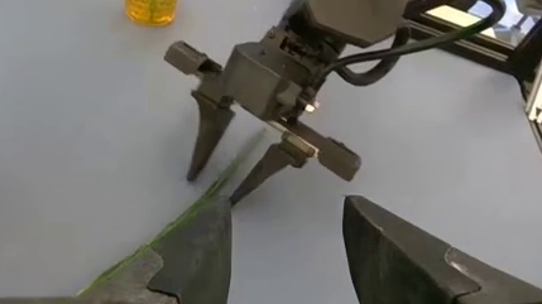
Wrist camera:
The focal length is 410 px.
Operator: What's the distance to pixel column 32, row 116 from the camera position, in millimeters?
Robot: 355
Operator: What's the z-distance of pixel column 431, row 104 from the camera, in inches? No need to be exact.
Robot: 22
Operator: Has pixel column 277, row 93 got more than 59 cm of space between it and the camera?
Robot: no
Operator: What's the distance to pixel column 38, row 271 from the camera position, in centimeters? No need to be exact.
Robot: 27
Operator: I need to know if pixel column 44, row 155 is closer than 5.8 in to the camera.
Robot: no
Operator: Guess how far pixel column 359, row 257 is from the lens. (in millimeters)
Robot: 94
